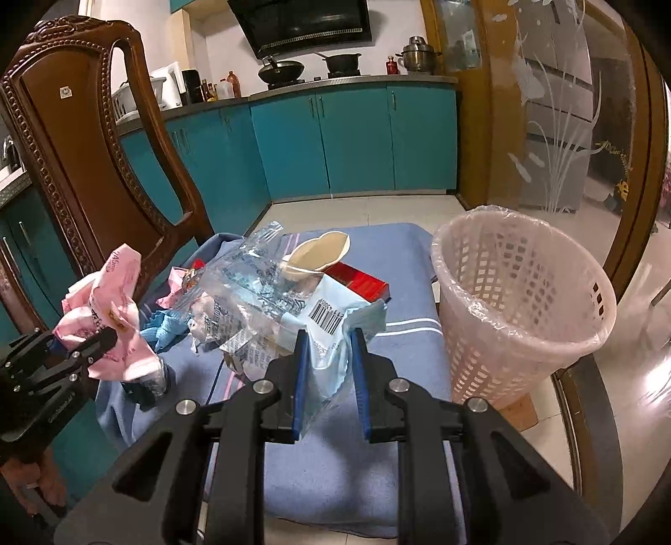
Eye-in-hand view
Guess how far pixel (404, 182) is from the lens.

About 1.542m

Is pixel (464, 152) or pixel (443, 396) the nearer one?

Pixel (443, 396)

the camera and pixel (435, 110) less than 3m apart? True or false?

True

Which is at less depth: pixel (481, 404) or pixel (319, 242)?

Pixel (481, 404)

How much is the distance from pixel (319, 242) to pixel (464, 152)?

About 1.456m

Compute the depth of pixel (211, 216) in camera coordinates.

About 1.061m

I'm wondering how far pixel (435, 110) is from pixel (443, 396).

About 1.558m

